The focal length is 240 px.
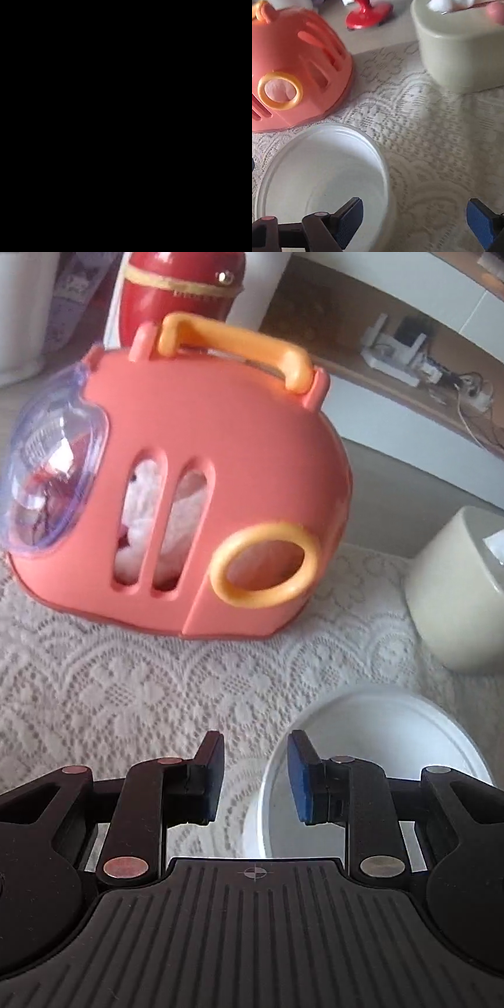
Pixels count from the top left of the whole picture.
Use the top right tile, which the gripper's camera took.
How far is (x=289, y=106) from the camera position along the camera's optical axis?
0.985 feet

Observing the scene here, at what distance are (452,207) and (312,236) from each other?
0.19m

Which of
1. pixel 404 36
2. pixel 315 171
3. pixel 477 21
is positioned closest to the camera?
pixel 477 21

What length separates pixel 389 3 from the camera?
1168mm

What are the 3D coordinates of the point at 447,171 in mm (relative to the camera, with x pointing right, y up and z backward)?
(76, -50, -253)

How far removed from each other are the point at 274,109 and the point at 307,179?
10.3 centimetres

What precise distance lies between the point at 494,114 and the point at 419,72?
12.3 cm

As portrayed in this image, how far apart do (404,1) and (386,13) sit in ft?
0.58

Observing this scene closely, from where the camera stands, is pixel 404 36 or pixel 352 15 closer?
pixel 404 36

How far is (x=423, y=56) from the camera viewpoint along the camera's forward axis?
30.1 cm

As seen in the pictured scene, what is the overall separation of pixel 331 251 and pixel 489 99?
273 millimetres

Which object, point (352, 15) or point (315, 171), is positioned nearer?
point (315, 171)

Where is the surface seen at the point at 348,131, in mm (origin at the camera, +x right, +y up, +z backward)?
(-28, -5, -228)

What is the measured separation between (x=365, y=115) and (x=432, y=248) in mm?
192

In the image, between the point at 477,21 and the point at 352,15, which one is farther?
the point at 352,15

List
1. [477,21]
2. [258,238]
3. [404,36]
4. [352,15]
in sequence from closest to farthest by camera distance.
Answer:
[258,238] → [477,21] → [404,36] → [352,15]

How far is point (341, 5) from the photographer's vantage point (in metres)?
1.40

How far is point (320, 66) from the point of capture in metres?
0.30

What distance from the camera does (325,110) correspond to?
1.094 ft

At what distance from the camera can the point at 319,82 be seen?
304 millimetres

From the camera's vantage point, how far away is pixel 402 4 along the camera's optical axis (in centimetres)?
118.1

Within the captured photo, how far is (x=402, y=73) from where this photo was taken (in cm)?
35.2

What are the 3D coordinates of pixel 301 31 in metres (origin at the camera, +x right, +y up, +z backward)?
(-0.097, 0.117, -0.274)
